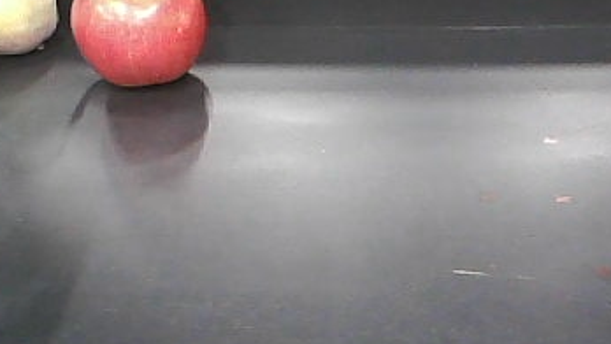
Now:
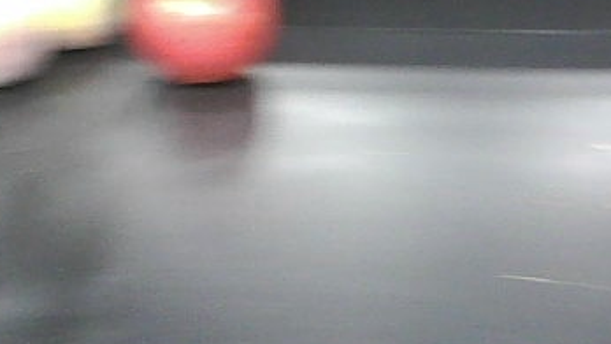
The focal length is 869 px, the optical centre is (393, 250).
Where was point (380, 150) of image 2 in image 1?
[324, 148]
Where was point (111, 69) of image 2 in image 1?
[54, 73]
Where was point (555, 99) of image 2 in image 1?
[498, 94]
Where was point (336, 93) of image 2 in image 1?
[281, 93]
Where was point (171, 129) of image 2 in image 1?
[114, 132]
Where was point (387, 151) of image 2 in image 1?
[331, 150]
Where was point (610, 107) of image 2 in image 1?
[551, 101]
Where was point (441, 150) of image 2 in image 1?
[385, 147]
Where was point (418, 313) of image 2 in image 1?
[360, 309]
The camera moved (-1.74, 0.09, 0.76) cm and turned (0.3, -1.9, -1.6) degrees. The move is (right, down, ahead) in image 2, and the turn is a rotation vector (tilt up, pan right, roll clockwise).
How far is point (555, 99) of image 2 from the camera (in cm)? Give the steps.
Match in image 1: (498, 94)
Lens distortion: small
Corrected for the turn = (498, 94) rotated by (-0.3, 1.9, 1.6) degrees = (532, 101)
Disparity in x = 532 - 555 = -23 px
Pixels from centre = 532 - 393 = 139 px
Depth = (focal length * move right - pixels from centre * move ahead) / disparity = (869 * (-1.74) - 139 * 0.76) / (-23) = (-1512.06 - 105.64) / (-23) = -1617.7 / (-23) = 70.3 cm
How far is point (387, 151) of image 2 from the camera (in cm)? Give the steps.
Match in image 1: (331, 150)
Lens distortion: small
Corrected for the turn = (331, 150) rotated by (-0.3, 1.9, 1.6) degrees = (363, 153)
Disparity in x = 363 - 387 = -24 px
Pixels from centre = 363 - 393 = -30 px
Depth = (focal length * move right - pixels from centre * move ahead) / disparity = (869 * (-1.74) - (-30) * 0.76) / (-24) = (-1512.06 - (-22.8)) / (-24) = -1489.26 / (-24) = 62.1 cm
